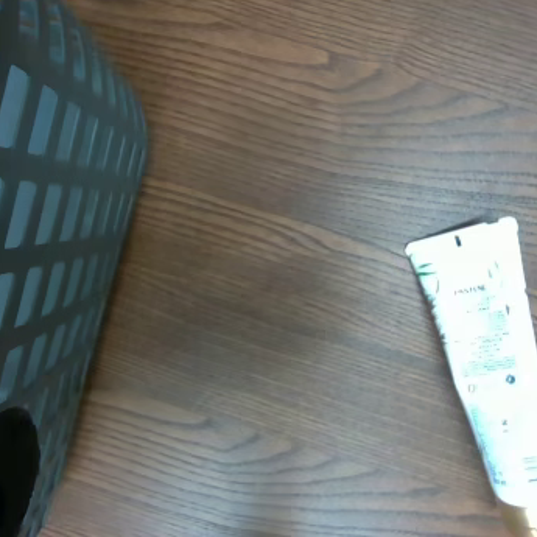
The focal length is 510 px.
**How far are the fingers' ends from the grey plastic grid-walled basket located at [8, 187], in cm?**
About 13.9 cm from the grey plastic grid-walled basket.

